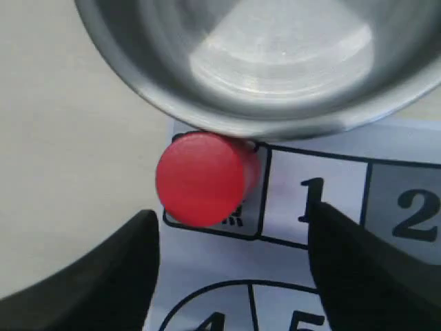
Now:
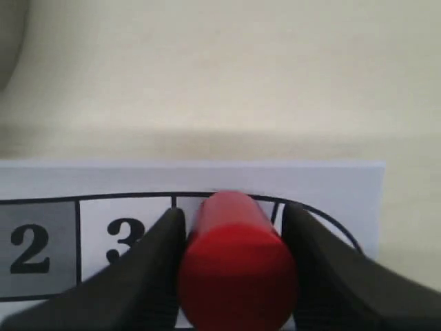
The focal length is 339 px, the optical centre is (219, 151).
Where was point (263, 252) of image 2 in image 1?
moved
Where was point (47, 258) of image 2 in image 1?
[435, 227]
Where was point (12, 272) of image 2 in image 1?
[394, 234]
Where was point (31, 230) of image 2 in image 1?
[422, 196]
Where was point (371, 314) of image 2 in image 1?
on the gripper
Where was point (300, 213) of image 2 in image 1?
on the gripper
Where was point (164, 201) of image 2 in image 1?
out of view
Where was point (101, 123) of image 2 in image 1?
out of view
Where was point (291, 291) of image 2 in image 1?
on the gripper
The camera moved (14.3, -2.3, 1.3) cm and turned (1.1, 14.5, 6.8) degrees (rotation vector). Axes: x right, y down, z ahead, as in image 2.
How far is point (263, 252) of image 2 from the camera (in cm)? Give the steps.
Match in image 1: it moved, so can't triangulate
Estimated depth ≈ 9.1 cm
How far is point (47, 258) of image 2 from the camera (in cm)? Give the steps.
Match in image 1: (435, 227)
Lens distortion: small
Corrected for the turn = (435, 227) rotated by (-1.1, -14.5, -6.8) degrees = (336, 206)
Parallax in x = 336 - 47 = 289 px
Pixels from centre = 336 - 219 = 117 px
Depth = (focal length × move right - pixels from centre × move ahead) / parallax = (339 × 14.3 - 117 × 1.3) / 289 = (4847.7 - 152.1) / 289 = 4695.6 / 289 = 16.2 cm
